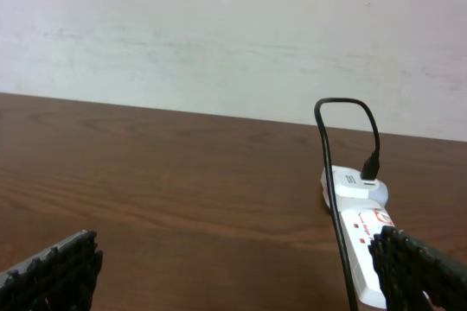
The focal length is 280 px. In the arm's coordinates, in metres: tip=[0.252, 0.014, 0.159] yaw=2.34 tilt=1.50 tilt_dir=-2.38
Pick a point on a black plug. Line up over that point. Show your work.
Black plug: at (373, 168)
Spot straight below the gripper: below the image
Offset right in the image: about 0.173 m
Offset up in the image: about 0.216 m
Image right, in the arm's axes = (cos(yaw), sin(yaw)) = (cos(2.34), sin(2.34)) = (-0.696, 0.718)
Image up, in the arm's axes = (-sin(yaw), cos(yaw)) = (-0.718, -0.696)
Move = offset right * image right + offset up * image up = 0.173 * (-0.696, 0.718) + 0.216 * (-0.718, -0.696) = (-0.275, -0.026) m
Target = tip + move = (0.252, 0.014) + (-0.275, -0.026) = (-0.023, -0.012) m
Distance to move = sqrt((-0.275)^2 + (-0.026)^2) = 0.276 m
Lined up to begin with (within 0.02 m)? 0.276 >= 0.02, so no
